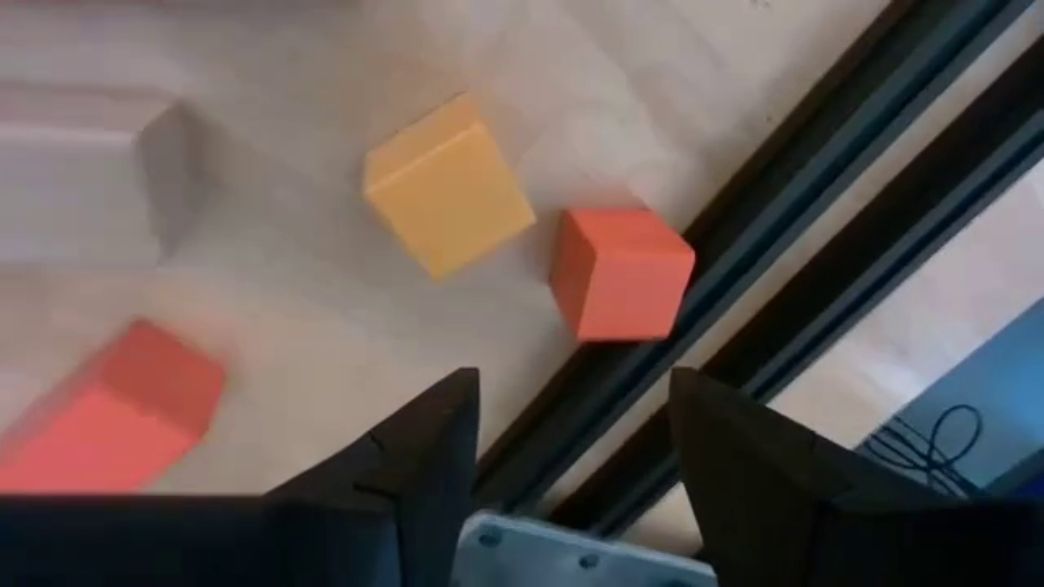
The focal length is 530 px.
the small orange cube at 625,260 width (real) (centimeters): 4
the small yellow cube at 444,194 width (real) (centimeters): 3
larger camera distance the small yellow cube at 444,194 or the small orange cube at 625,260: small orange cube
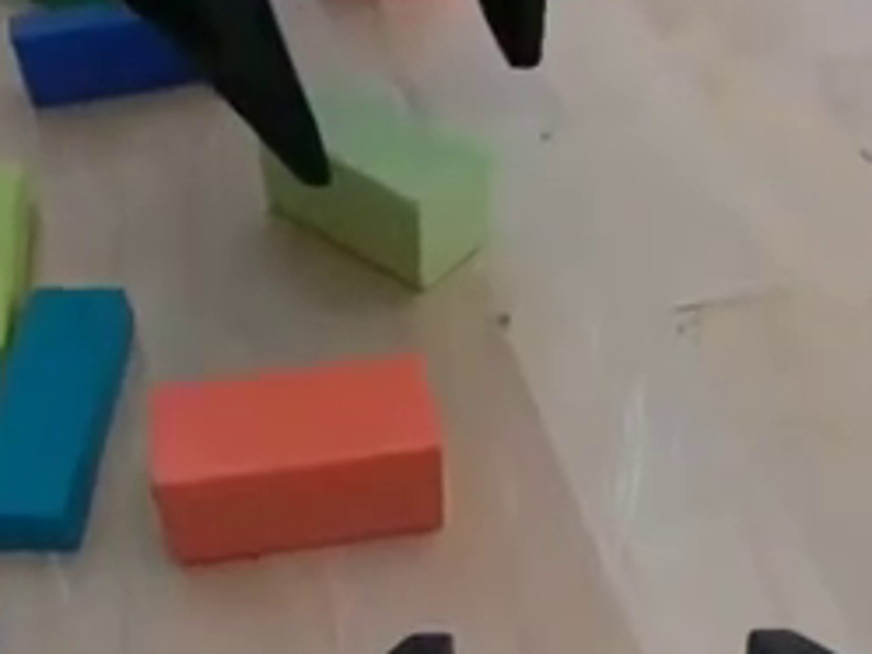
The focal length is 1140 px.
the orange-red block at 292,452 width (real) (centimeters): 4
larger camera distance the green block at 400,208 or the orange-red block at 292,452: green block
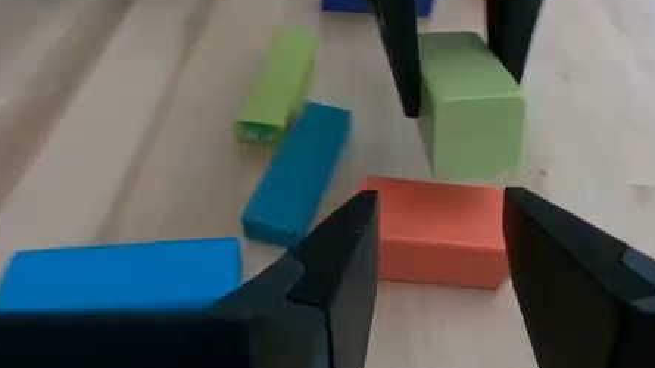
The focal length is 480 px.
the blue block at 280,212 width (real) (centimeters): 3
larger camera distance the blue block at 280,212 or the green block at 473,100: blue block
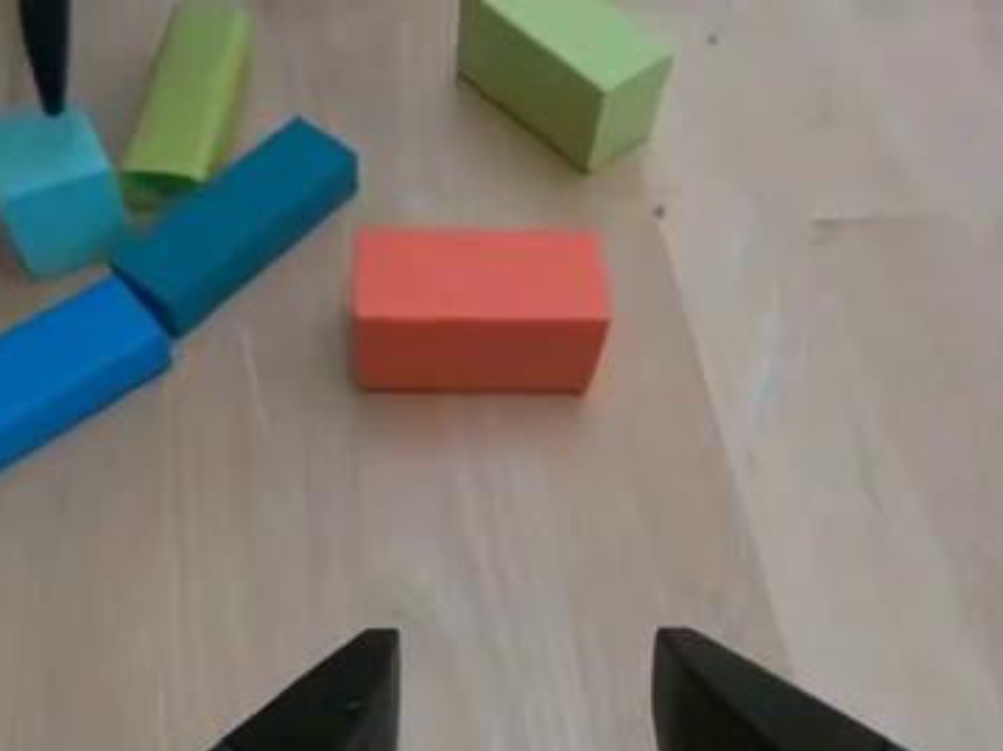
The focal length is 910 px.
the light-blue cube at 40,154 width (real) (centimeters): 3
